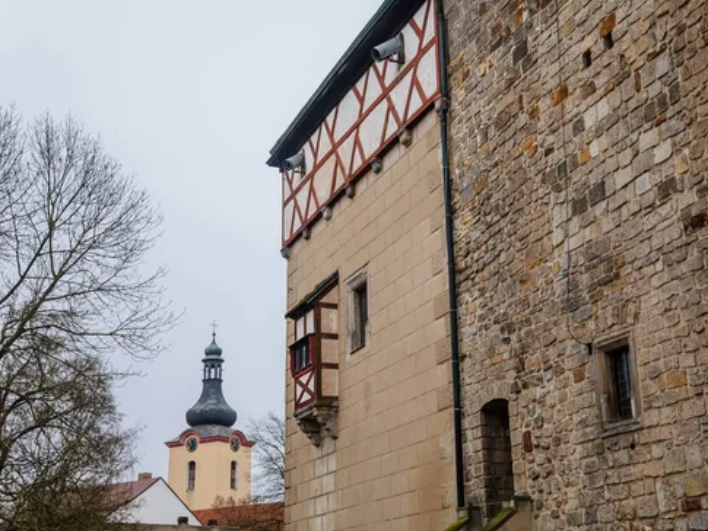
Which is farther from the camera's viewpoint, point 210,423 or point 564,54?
point 210,423

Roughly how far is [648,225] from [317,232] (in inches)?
292

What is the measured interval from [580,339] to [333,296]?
572 centimetres

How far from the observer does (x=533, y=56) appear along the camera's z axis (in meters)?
9.67

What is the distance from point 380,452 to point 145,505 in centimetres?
3870

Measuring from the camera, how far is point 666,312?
7.60 m

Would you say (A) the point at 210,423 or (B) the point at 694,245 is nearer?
(B) the point at 694,245

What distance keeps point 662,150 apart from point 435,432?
411 centimetres

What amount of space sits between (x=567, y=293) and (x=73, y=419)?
769cm

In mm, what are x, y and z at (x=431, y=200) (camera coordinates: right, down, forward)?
(849, -713, 11414)

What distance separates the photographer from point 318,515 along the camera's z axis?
44.4 ft

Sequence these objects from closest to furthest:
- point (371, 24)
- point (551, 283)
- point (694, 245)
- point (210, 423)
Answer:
point (694, 245) < point (551, 283) < point (371, 24) < point (210, 423)

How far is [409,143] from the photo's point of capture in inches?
473

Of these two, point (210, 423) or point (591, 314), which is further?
point (210, 423)

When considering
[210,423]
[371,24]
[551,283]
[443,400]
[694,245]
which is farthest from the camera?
[210,423]

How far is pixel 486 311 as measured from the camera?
10.0 m

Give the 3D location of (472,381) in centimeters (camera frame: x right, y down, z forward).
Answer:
(116, 114, 1019)

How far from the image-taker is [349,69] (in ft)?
45.1

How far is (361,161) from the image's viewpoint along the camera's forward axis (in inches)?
522

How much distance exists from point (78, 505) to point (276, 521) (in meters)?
21.1

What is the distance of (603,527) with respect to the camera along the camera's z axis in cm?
801

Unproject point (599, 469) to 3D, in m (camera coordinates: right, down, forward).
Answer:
(1.92, 1.60, 8.13)

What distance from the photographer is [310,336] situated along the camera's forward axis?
13553 millimetres
